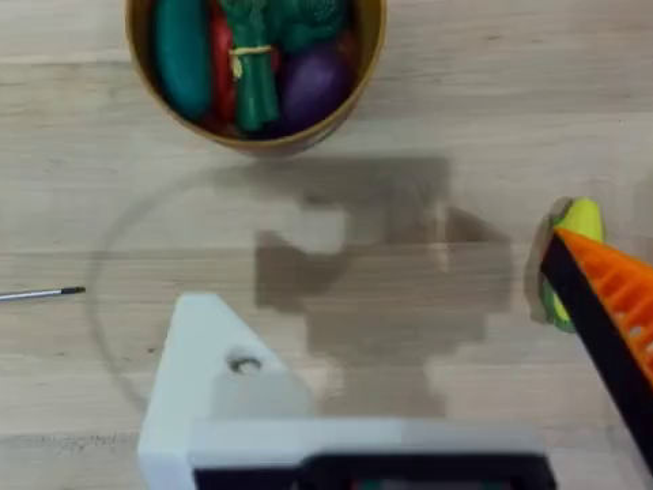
Q1. Tell which is farther away: the point at (649, 105) or the bucket @ (256, 68).
A1. the point at (649, 105)

Q2. How far off is the point at (178, 25) from the point at (72, 164)? (Unit: centimeters)
A2. 15.3 cm

Q3. dist the point at (445, 339) to the bucket @ (256, 68)? (Unit: centimeters)
A3. 23.3 cm

Q4. Depth of the point at (314, 340) from the viewer? (Unit: centimeters)
A4. 37.1 cm

Q5. How far is the point at (72, 164) from where the picture was taken? (Unit: centimeters)
A5. 37.8 cm

Q6. Between the point at (445, 339) and the point at (178, 25), which is at greater depth?
A6. the point at (445, 339)

Q7. How far apart, point to point, are the point at (52, 296) and the point at (649, 105)? (Unit: centimeters)
A7. 47.9 cm

